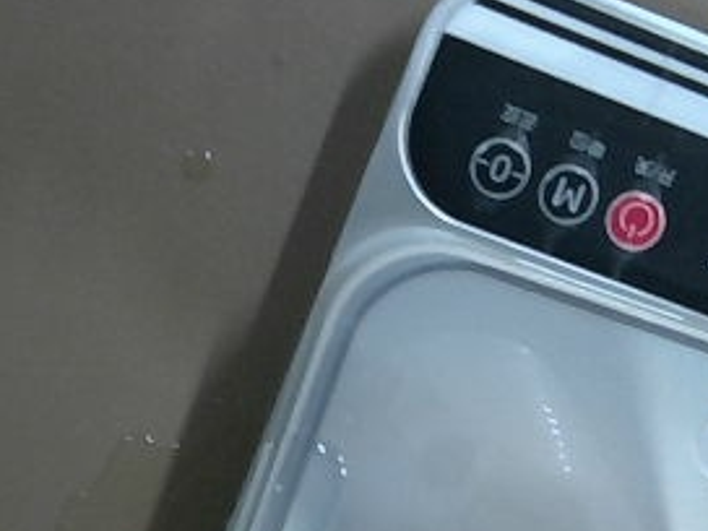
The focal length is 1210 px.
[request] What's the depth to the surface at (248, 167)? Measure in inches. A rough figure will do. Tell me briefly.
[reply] In this image, the depth of the surface at (248, 167) is roughly 10 inches.
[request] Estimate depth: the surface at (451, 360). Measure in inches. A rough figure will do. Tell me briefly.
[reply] The range from the camera to the surface at (451, 360) is 9 inches.
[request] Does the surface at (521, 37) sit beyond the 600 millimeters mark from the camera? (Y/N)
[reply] N
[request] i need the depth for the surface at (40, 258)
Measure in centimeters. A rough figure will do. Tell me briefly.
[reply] The surface at (40, 258) lies at roughly 24 centimeters from the camera.
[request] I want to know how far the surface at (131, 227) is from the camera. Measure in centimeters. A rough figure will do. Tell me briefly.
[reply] Measured from the camera, the surface at (131, 227) is 25 centimeters away.
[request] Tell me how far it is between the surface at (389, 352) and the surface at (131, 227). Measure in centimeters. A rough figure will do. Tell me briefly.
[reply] The distance from the surface at (389, 352) to the surface at (131, 227) is 6 centimeters.
